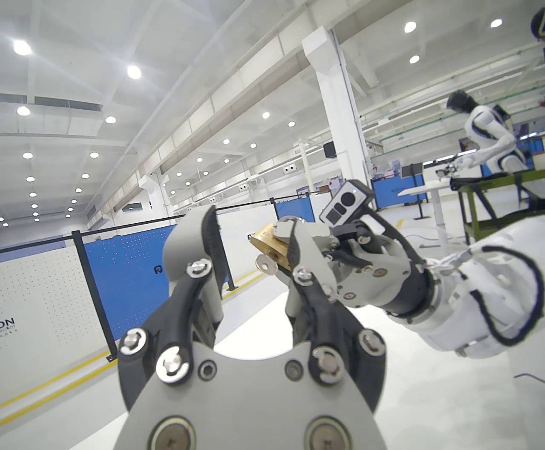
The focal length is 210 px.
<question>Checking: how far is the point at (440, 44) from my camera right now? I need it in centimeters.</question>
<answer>Roughly 498.1 cm</answer>
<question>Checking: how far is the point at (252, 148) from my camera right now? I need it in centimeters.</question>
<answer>Roughly 814.2 cm</answer>
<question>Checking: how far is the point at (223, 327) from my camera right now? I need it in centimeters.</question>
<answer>Roughly 183.4 cm</answer>
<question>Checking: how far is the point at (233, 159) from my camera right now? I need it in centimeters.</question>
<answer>Roughly 814.1 cm</answer>
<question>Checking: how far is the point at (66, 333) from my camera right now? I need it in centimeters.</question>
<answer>Roughly 150.9 cm</answer>
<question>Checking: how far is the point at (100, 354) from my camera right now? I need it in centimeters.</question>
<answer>Roughly 164.6 cm</answer>
